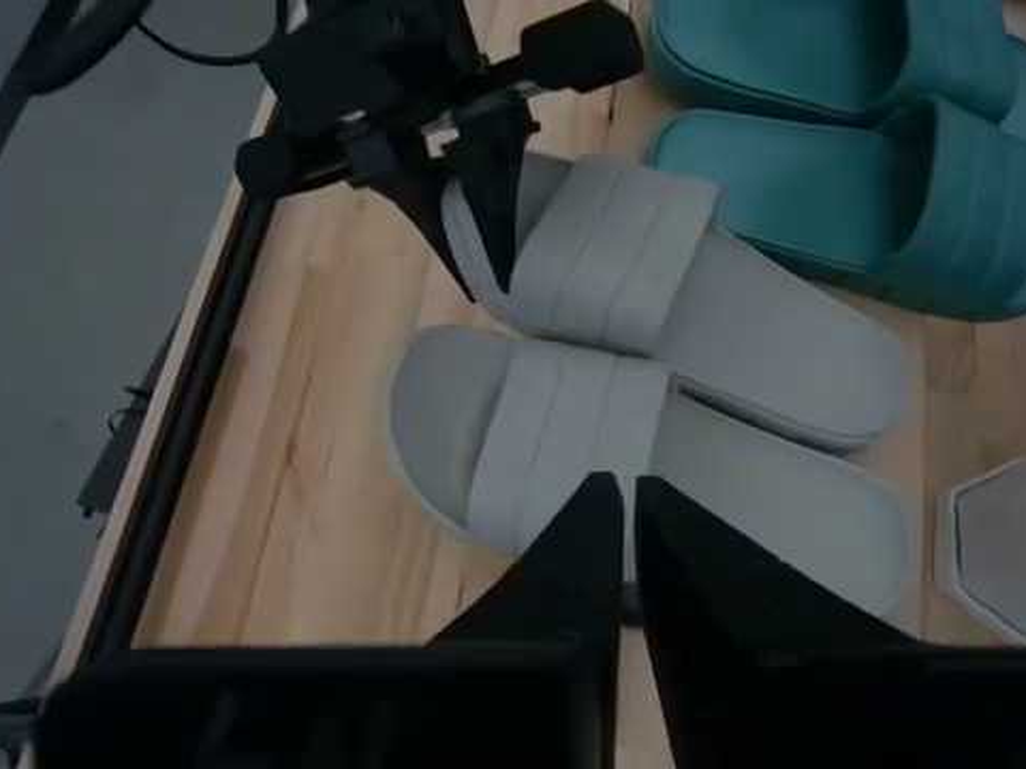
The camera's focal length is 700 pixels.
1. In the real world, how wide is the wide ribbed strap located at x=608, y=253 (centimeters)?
Best guess: 7.6 centimeters.
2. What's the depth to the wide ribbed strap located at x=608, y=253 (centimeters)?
32.1 centimeters from the camera.
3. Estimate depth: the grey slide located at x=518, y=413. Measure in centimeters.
I'd say 30.3 centimeters.
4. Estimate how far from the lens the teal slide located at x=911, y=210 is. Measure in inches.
Depth: 14.4 inches.
